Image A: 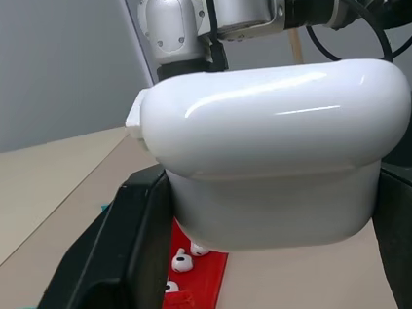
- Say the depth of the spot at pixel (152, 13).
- 31.7 cm.
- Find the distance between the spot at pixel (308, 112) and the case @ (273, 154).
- 1.0 cm.
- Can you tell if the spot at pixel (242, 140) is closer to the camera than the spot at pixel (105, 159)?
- Yep.
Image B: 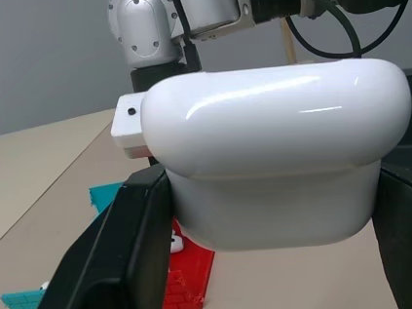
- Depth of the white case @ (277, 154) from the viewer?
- 7.2 cm.
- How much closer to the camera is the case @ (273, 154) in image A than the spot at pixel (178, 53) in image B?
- 24.9 cm.
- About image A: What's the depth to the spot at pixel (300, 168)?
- 7.4 cm.
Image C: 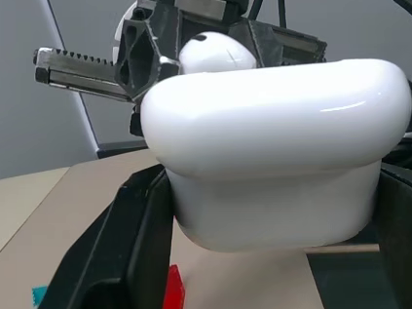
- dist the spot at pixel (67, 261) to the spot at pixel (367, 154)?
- 5.7 cm.
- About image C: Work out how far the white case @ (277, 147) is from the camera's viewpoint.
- 6.9 cm.
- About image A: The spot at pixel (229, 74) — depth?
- 7.7 cm.
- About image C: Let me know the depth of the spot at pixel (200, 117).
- 6.9 cm.
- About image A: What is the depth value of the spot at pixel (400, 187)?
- 7.7 cm.
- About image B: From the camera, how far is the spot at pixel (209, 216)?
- 9.0 cm.
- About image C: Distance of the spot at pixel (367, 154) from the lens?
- 7.1 cm.
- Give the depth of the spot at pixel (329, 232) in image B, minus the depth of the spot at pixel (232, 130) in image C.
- 2.2 cm.
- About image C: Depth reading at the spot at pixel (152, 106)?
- 7.2 cm.
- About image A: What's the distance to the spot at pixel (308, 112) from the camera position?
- 6.9 cm.
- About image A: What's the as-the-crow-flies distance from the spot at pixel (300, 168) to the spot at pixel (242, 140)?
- 1.3 cm.
